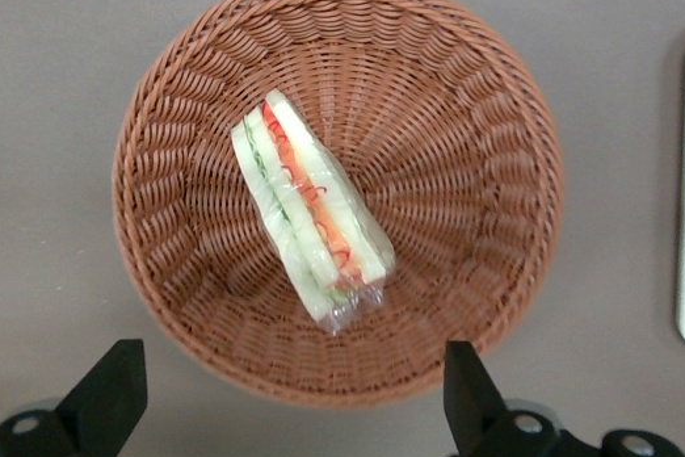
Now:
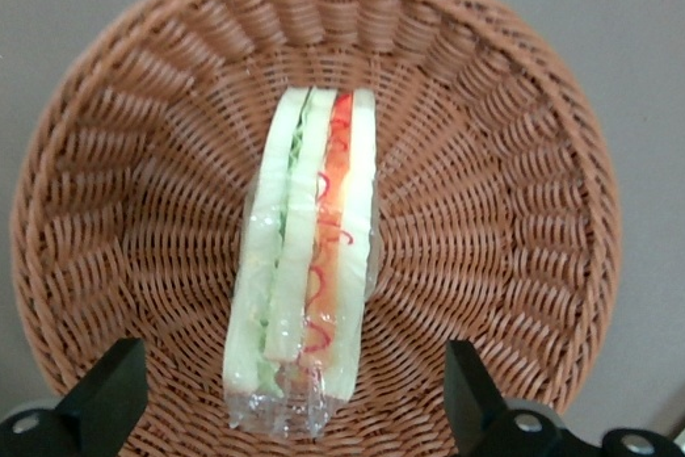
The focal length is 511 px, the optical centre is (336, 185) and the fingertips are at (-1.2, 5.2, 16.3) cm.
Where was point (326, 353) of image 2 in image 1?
[352, 261]
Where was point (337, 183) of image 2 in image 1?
[294, 162]
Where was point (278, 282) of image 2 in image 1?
[302, 245]
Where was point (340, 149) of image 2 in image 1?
[282, 141]
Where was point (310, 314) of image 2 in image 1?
[330, 248]
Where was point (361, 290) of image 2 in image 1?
[349, 213]
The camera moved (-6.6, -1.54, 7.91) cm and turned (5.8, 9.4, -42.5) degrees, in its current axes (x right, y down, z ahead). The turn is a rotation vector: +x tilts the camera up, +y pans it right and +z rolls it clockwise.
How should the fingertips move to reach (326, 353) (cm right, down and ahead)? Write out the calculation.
In image 1: (352, 261)
Lens distortion: small
Without the rotation = (352, 261) rotated by (-5.8, -9.4, 42.5) degrees = (198, 272)
Parallax in x = 198 − 326 = -128 px
Pixels from centre = 198 − 336 = -138 px
Depth = (focal length × move right − pixels from centre × move ahead) / parallax = (511 × (-6.6) − (-138) × 7.91) / (-128) = (-3372.6 − (-1091.58)) / (-128) = -2281.02 / (-128) = 17.8 cm
Right of the camera = (x − centre x) × depth / focal length = (326 − 336) × 17.8 / 511 = -0.3 cm
Down from the camera = (y − centre y) × depth / focal length = (353 − 185) × 17.8 / 511 = 5.9 cm
From the fingertips = (right, down, depth) − fingertips = (-0.3, 5.9, 17.8) − (-1.2, 5.2, 16.3) = (0.9, 0.7, 1.5) cm
Between the fingers? maybe
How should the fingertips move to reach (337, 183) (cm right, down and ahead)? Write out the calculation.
In image 1: (294, 162)
Lens distortion: small
Without the rotation = (294, 162) rotated by (-5.8, -9.4, 42.5) degrees = (224, 156)
Parallax in x = 224 − 337 = -113 px
Pixels from centre = 224 − 336 = -112 px
Depth = (focal length × move right − pixels from centre × move ahead) / parallax = (511 × (-6.6) − (-112) × 7.91) / (-113) = (-3372.6 − (-885.92)) / (-113) = -2486.68 / (-113) = 22.0 cm
Right of the camera = (x − centre x) × depth / focal length = (337 − 336) × 22.0 / 511 = 0.0 cm
Down from the camera = (y − centre y) × depth / focal length = (183 − 185) × 22.0 / 511 = -0.1 cm
From the fingertips = (right, down, depth) − fingertips = (0.0, -0.1, 22.0) − (-1.2, 5.2, 16.3) = (1.2, -5.3, 5.7) cm
Between the fingers? no
